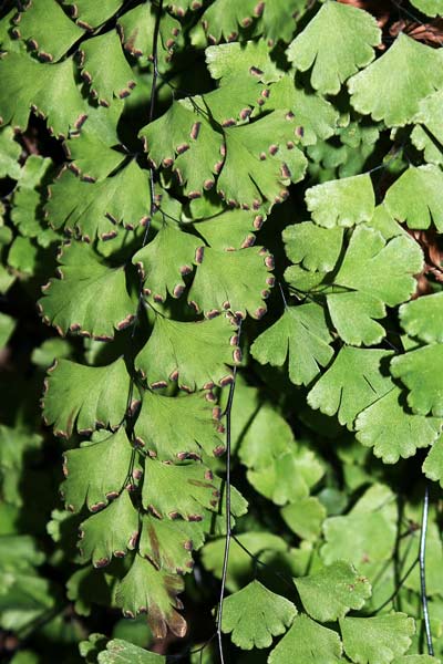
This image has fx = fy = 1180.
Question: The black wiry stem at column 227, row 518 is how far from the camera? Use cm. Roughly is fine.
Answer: 22 centimetres

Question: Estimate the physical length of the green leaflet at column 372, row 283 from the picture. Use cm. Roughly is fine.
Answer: 2 centimetres

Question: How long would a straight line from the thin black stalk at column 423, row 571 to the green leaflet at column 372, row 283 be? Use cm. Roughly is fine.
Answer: 7 centimetres

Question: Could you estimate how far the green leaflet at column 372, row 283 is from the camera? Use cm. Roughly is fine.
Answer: 21 centimetres

